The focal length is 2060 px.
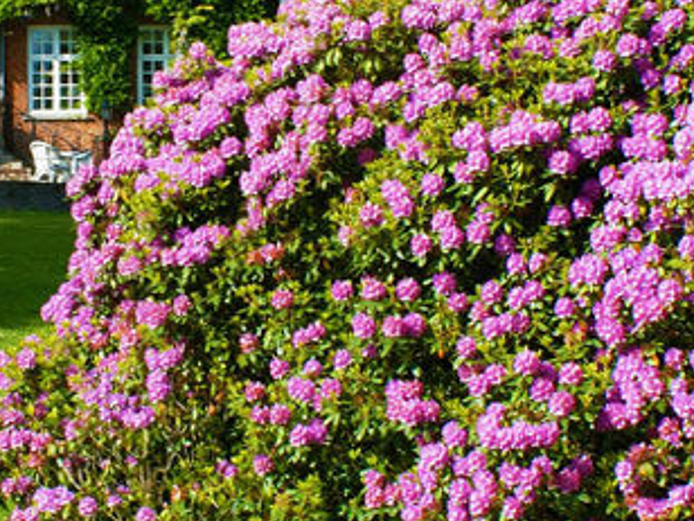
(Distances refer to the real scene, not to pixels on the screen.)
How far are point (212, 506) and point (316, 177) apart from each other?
4.13ft

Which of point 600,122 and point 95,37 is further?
point 95,37

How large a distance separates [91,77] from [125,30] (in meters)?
1.22

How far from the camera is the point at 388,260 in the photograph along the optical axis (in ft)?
22.5

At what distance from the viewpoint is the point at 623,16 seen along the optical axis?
6.66 meters

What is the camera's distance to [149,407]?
24.7ft

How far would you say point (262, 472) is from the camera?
7113mm

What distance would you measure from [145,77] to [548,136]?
123 ft

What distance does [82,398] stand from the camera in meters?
7.83

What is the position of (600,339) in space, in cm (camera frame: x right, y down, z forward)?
(78, 24, 647)

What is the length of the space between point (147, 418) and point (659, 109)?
2.20m

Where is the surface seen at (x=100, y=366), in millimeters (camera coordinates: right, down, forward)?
(-934, 401, 7774)

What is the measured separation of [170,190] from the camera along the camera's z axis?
24.6 ft

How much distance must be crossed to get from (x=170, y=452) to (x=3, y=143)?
35.3m

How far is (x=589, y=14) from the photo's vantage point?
268 inches

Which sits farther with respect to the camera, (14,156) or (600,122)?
(14,156)

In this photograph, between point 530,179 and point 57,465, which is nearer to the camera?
point 530,179

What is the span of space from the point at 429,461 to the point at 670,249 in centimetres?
100

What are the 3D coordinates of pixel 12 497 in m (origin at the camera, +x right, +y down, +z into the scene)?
(-1.35, 0.96, 8.27)

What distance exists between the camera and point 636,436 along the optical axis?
6.39m

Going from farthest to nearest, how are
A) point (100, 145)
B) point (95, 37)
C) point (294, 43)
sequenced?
point (95, 37) > point (100, 145) > point (294, 43)

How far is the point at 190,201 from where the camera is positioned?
7.54m

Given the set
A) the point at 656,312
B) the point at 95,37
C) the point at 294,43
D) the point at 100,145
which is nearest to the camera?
the point at 656,312
